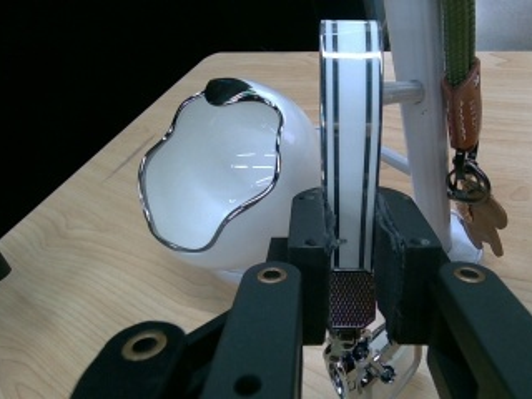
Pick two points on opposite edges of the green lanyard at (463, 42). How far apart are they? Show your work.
Real size ≈ 1.1 cm
Edge pixels: (444, 42), (474, 42)
Apparent size = 474 − 444 = 30 px
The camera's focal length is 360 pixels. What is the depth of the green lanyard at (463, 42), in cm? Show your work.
Distance from the camera = focal length × real size ÷ apparent size = 360 × 1.1 ÷ 30 = 13.2 cm
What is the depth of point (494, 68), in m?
0.35
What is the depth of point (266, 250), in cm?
21.9
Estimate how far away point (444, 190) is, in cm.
18.9
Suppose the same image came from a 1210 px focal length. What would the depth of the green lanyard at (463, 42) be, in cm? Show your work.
Distance from the camera = focal length × real size ÷ apparent size = 1210 × 1.1 ÷ 30 = 44.4 cm
